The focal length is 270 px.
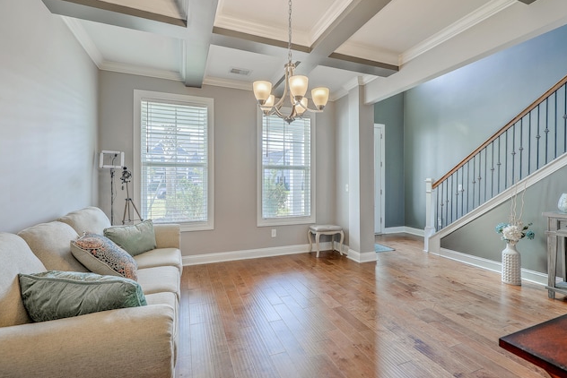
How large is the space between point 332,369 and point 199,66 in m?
3.41

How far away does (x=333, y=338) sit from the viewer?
2129 millimetres

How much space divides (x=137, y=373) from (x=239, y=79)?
3.89 metres

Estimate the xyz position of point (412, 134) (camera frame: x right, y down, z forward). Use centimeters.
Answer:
(318, -134, 658)

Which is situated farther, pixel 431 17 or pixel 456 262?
pixel 456 262

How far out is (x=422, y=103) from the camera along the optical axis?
630cm

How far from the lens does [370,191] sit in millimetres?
4290

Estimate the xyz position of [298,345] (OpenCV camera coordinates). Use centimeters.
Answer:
(11, 120, 204)

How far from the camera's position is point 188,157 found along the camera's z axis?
3.99 meters

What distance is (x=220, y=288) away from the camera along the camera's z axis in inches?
123

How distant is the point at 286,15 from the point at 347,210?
306 centimetres

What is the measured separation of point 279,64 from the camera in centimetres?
360

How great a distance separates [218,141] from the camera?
13.6 feet

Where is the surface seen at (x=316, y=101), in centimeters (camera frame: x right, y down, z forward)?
(31, -84, 256)

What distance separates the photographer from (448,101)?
5.71 metres

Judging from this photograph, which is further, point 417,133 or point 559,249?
point 417,133

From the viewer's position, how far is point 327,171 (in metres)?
4.89

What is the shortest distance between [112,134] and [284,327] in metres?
3.31

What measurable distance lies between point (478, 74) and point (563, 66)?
131cm

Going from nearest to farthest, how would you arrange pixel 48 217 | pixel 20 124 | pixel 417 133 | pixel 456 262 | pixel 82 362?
pixel 82 362 < pixel 20 124 < pixel 48 217 < pixel 456 262 < pixel 417 133

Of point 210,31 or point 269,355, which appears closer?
point 269,355

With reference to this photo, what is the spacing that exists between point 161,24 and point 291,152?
2.67 m

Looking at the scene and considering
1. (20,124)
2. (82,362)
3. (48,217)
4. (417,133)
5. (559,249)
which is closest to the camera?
(82,362)
